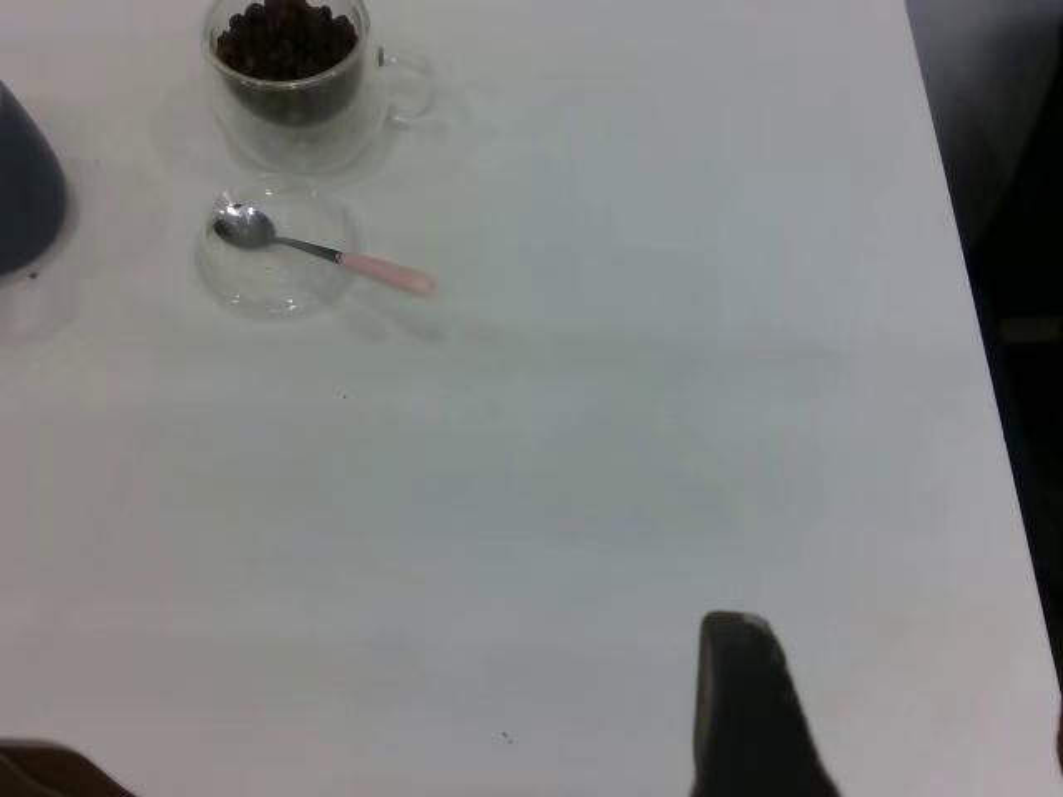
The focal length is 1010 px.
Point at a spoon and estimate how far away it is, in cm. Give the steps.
Position in the image: (241, 224)
Opposite edges: (215, 217), (433, 289)
Size in the image = sqrt((433 - 215)^2 + (289 - 217)^2) = 230 px
Real size ≈ 12.7 cm
Depth = focal length * real size / size in the image = 1010 * 12.7 / 230 = 55.8 cm
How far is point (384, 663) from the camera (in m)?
0.45
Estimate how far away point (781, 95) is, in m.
0.62
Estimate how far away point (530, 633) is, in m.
0.46
